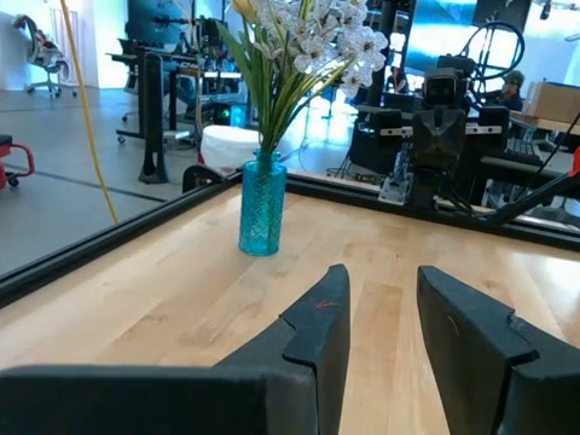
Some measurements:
For the teal vase at (264, 183), the width is 52 millimetres.
The teal vase at (264, 183) has a depth from the camera of 487 millimetres.
